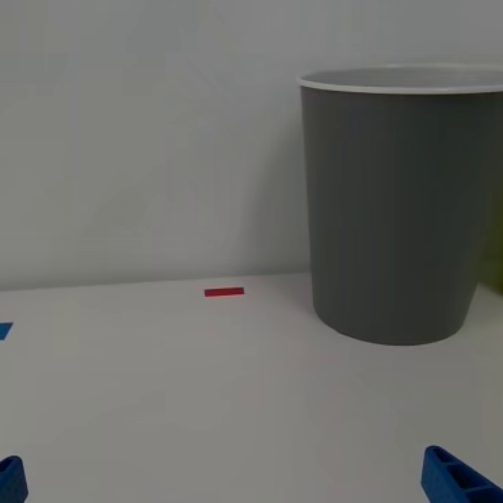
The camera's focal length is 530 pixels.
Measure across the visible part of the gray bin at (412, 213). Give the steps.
Real span ≈ 28.0 cm
Edge pixels: (424, 66), (429, 341)
Apparent span = sqrt((429 - 424)^2 + (341 - 66)^2) = 275 px
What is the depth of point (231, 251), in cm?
65.0
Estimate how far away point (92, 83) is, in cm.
55.5
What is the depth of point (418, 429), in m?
0.402
